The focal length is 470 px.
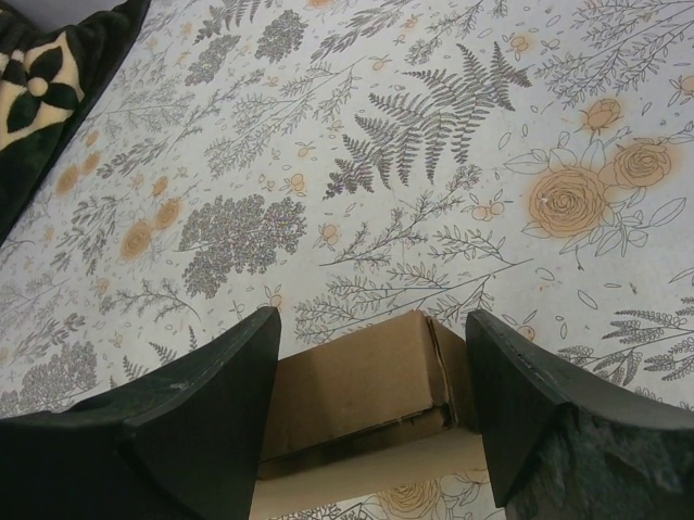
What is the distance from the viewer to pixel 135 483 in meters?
0.064

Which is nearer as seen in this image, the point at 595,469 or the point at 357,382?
the point at 595,469

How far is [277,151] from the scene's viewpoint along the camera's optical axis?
386mm

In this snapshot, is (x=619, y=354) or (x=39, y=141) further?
(x=39, y=141)

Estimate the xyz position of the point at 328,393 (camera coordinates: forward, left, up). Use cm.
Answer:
(13.4, 0.5, -3.8)

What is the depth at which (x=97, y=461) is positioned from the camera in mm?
56

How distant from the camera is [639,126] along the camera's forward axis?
24.4 cm

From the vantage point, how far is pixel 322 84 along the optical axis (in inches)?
15.29

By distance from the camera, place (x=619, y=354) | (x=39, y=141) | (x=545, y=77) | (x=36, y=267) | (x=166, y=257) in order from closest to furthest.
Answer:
1. (x=619, y=354)
2. (x=545, y=77)
3. (x=166, y=257)
4. (x=36, y=267)
5. (x=39, y=141)

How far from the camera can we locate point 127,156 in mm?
502

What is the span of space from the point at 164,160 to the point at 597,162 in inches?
15.09

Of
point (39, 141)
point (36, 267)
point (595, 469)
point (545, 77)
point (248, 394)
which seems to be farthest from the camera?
point (39, 141)

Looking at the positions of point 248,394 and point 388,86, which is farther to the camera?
point 388,86

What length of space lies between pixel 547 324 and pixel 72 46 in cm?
62.2

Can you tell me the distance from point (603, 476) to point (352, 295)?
0.794 feet

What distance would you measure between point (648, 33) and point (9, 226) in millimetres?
655

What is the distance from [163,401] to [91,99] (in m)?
0.615

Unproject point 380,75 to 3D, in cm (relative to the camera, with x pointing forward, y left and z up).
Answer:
(35.7, -2.6, 14.1)

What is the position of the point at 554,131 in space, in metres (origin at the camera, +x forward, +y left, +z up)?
(0.268, -0.122, 0.075)

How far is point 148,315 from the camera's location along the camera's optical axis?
39.5cm

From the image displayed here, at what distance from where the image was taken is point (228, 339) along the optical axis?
11.7 cm

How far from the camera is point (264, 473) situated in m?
0.138

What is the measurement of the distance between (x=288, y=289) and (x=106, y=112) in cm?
38.5
